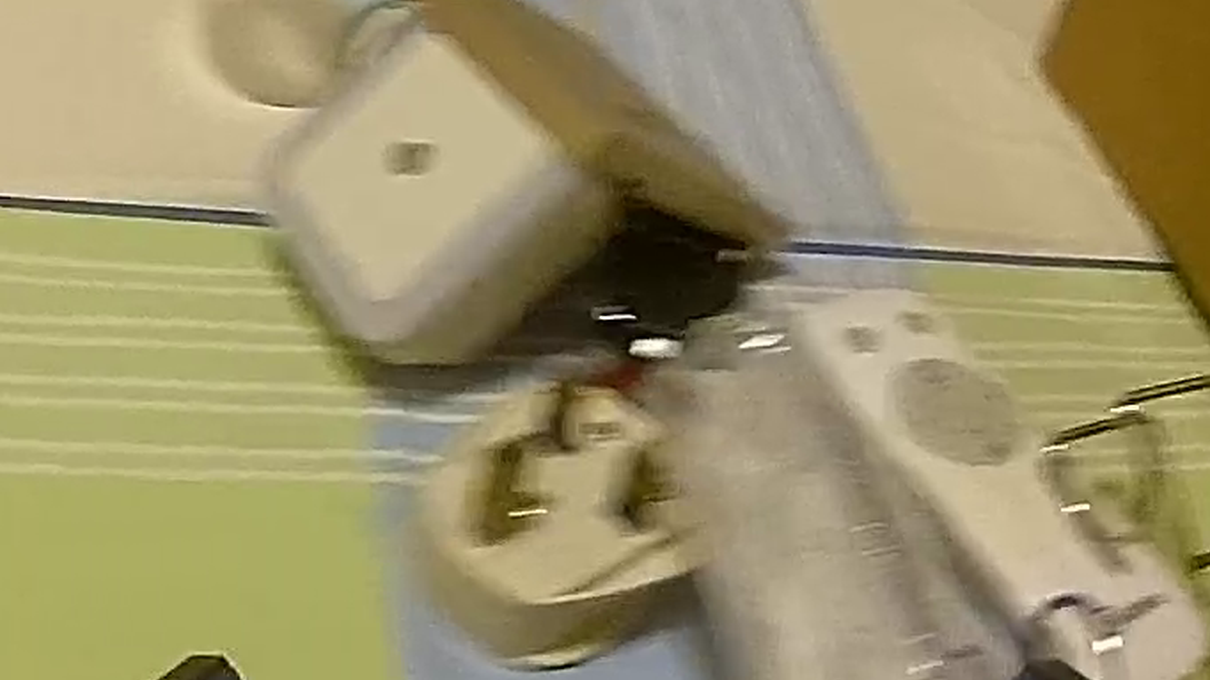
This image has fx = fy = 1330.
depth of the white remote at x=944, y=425 11.1 inches
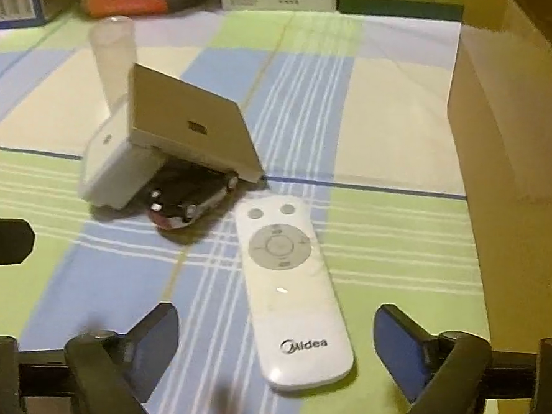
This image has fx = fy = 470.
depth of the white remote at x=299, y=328 8.0 inches
